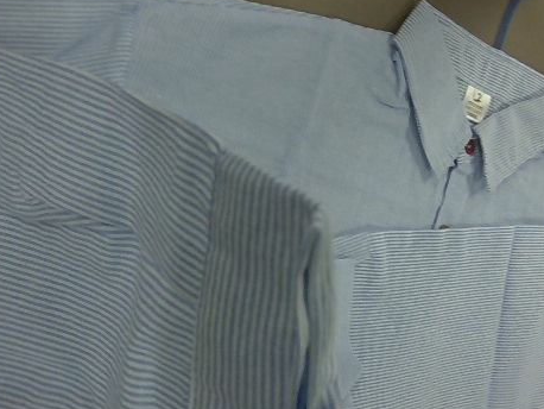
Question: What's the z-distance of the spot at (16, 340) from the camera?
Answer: approximately 10.5 in

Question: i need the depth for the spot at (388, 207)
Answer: approximately 15.4 in

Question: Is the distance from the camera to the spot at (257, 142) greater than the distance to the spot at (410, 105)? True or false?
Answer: false

